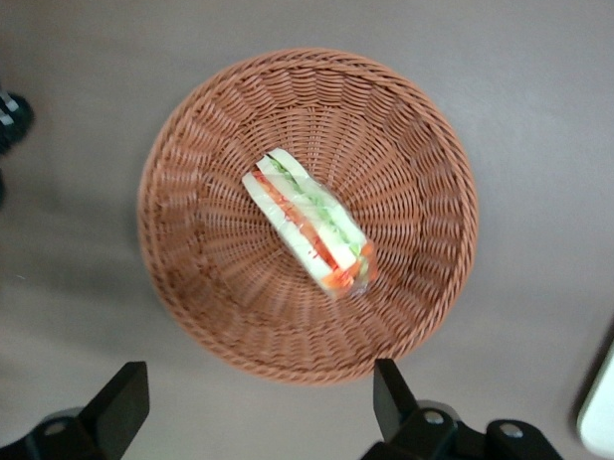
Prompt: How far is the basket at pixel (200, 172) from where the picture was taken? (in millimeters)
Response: 365

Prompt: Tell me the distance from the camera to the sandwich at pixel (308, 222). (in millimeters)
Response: 283

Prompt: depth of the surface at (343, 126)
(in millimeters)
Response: 356

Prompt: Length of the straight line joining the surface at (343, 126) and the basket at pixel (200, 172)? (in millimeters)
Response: 140

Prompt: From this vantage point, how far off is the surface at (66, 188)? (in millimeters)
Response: 388

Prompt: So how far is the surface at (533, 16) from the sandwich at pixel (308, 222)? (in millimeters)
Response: 283

